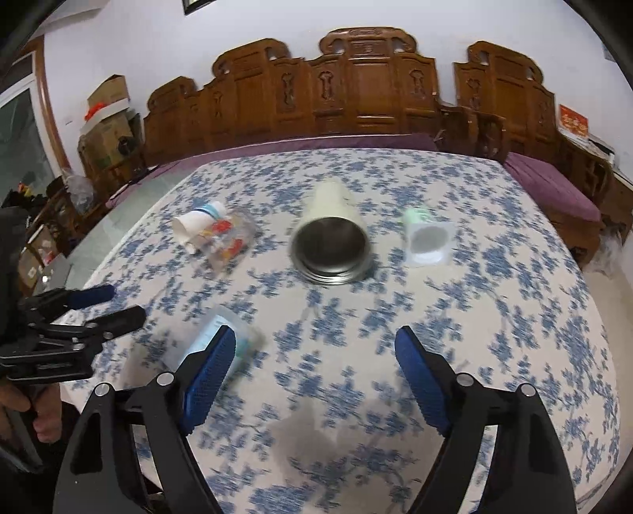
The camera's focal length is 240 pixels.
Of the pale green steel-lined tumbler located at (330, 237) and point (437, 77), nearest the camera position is the pale green steel-lined tumbler located at (330, 237).
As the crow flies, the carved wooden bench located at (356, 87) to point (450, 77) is 0.541 m.
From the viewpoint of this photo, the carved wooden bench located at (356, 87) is 1.021 m away.
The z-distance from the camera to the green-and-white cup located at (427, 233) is 0.267 m.
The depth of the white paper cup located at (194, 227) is 0.350 m.
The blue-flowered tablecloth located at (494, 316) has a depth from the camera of 0.221 m.
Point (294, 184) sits 0.508 m from the camera.
